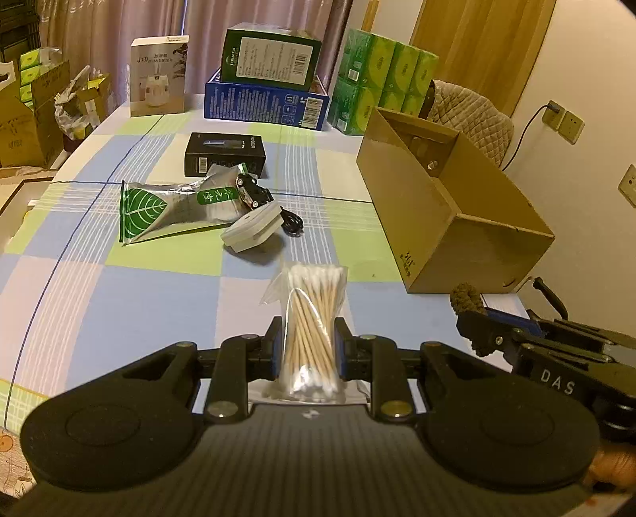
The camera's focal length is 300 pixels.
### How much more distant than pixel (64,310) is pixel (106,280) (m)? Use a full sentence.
The offset in depth of pixel (106,280) relative to pixel (64,310) is 0.043 meters.

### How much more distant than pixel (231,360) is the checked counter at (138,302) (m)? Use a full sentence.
The offset in depth of the checked counter at (138,302) relative to pixel (231,360) is 0.192 meters.

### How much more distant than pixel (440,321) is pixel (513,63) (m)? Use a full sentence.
The offset in depth of pixel (513,63) relative to pixel (440,321) is 0.347 meters.

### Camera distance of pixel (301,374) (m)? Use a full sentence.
The camera is separated from pixel (301,374) by 0.128 meters.

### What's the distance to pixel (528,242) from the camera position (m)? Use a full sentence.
The range from the camera to pixel (528,242) is 0.318 meters.

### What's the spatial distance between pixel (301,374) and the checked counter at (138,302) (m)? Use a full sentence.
A straight line from pixel (301,374) to the checked counter at (138,302) would be 0.230 meters long.

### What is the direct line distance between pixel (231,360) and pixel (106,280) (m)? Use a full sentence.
The Euclidean distance from pixel (231,360) to pixel (106,280) measures 0.286 meters.

